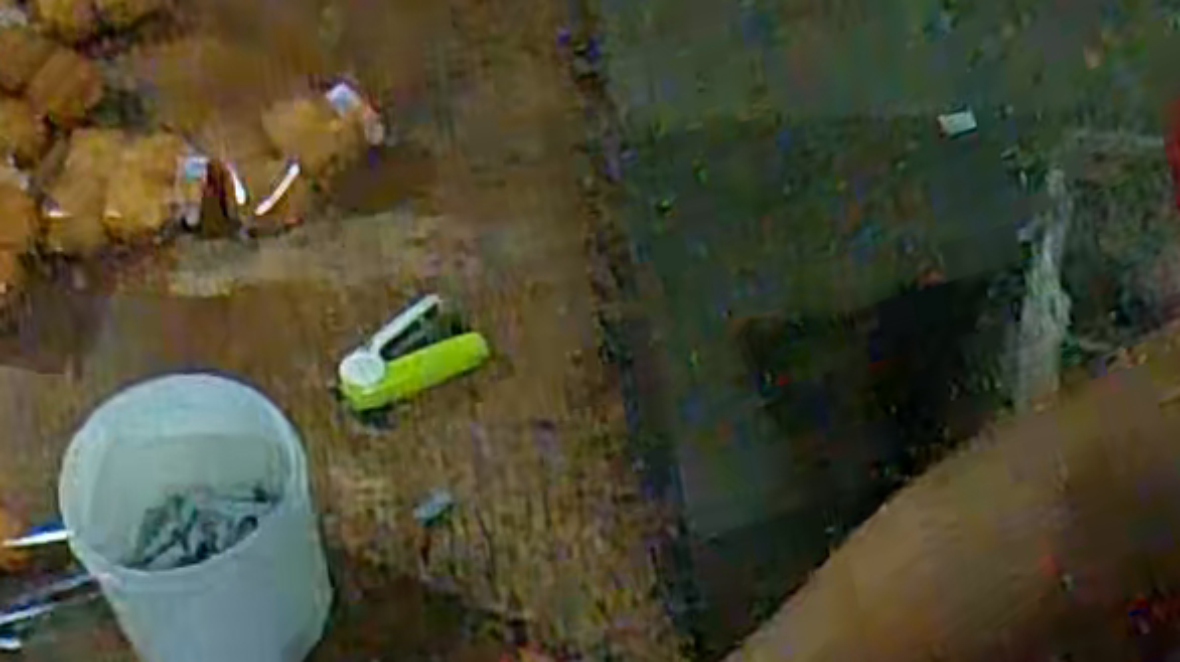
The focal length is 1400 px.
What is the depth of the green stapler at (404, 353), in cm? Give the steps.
Edge pixels: (344, 401), (481, 332)
Real size ≈ 8.9 cm
Apparent size = √((481 - 344)² + (401 - 332)²) = 153 px
Distance = focal length × real size / apparent size = 1400 × 8.9 / 153 = 81.4 cm
